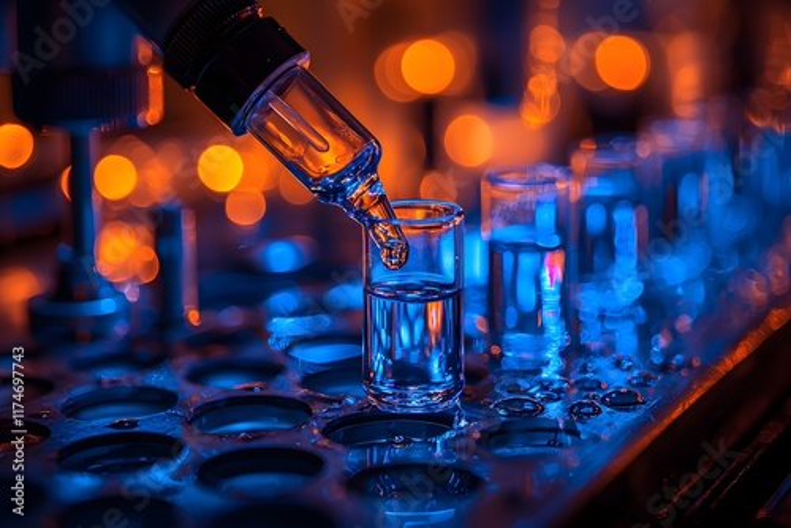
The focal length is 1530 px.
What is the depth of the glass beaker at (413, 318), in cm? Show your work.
Opposite edges: (413, 198), (413, 412)
True size: about 3.3 cm
Size in pixels = 412 - 198 = 214 px
Distance = focal length * true size / size in pixels = 1530 * 3.3 / 214 = 23.6 cm
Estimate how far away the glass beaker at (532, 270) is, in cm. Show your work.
Opposite edges: (525, 166), (525, 369)
True size: about 3.6 cm
Size in pixels = 369 - 166 = 203 px
Distance = focal length * true size / size in pixels = 1530 * 3.6 / 203 = 27.1 cm
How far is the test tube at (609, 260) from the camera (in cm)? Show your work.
Opposite edges: (609, 138), (620, 355)
True size: about 4.4 cm
Size in pixels = sqrt((620 - 609)^2 + (355 - 138)^2) = 217 px
Distance = focal length * true size / size in pixels = 1530 * 4.4 / 217 = 31.0 cm
